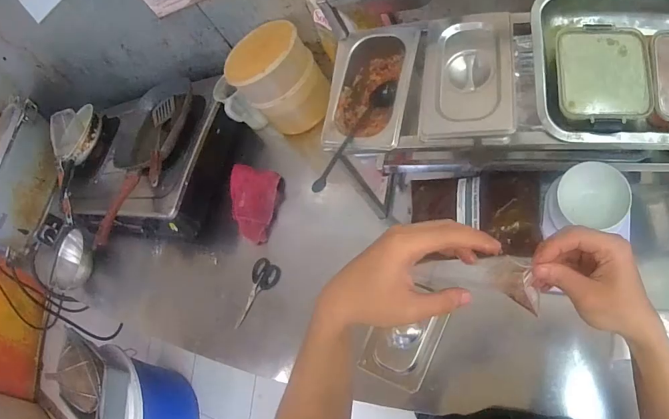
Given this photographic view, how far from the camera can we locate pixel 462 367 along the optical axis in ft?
1.86

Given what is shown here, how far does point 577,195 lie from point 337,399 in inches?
16.34

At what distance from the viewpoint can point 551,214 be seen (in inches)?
21.59

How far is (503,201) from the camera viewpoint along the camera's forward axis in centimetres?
59.0

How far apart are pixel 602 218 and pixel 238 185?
27.12 inches

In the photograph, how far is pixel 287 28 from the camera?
0.73 metres

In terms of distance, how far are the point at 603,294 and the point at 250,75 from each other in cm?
67.4

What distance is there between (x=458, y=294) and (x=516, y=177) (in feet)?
1.18

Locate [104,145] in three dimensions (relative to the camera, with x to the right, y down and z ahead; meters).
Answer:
(-0.766, -0.193, 1.180)

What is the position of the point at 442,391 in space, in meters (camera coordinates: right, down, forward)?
(0.154, 0.282, 0.576)

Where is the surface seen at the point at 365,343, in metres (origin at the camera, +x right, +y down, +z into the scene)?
(0.042, 0.210, 0.624)

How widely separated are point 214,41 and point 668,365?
40.08 inches

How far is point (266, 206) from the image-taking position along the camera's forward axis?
2.682ft

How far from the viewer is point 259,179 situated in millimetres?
852

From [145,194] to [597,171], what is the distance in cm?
90.9

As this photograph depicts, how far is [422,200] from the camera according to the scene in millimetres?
669

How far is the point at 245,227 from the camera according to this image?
810 millimetres

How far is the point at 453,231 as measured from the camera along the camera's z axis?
30.5cm
